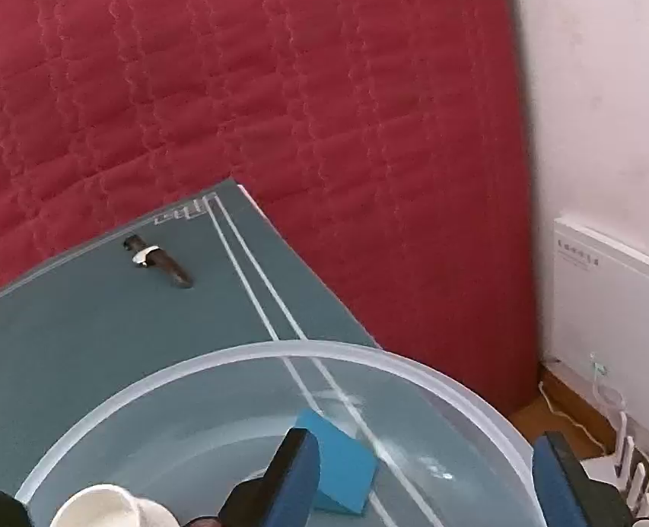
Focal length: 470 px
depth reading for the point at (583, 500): 0.07m.
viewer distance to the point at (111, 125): 0.56m.
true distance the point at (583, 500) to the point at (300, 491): 0.06m.
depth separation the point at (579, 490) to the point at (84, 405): 0.19m.
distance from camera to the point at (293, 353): 0.20m.
